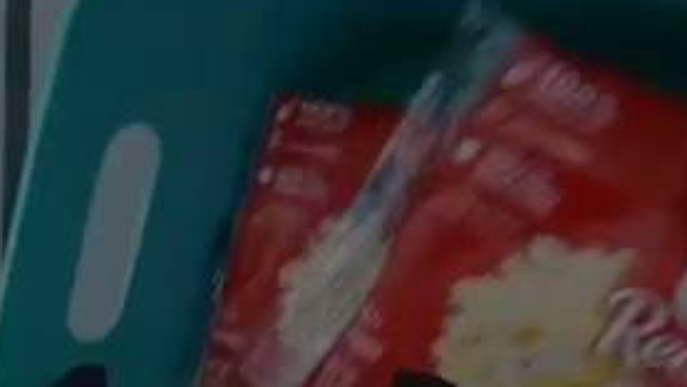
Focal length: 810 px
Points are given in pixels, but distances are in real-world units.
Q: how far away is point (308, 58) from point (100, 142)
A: About 6.8 centimetres.
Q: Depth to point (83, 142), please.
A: About 19.1 centimetres.
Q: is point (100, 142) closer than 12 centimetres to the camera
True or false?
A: False.
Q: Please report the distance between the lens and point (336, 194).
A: About 21.4 centimetres.
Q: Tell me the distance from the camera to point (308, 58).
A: About 23.4 centimetres.
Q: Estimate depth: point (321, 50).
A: About 23.4 centimetres.
